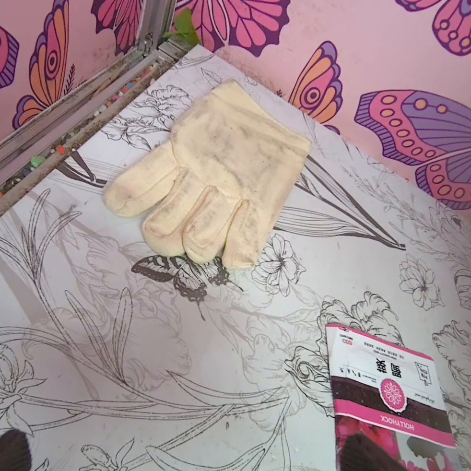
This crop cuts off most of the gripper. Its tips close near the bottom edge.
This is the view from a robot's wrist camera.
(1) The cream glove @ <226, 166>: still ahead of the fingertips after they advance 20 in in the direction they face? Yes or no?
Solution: No.
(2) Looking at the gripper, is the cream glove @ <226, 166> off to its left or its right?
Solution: Right.
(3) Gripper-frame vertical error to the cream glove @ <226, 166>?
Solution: Up 1.1 in.
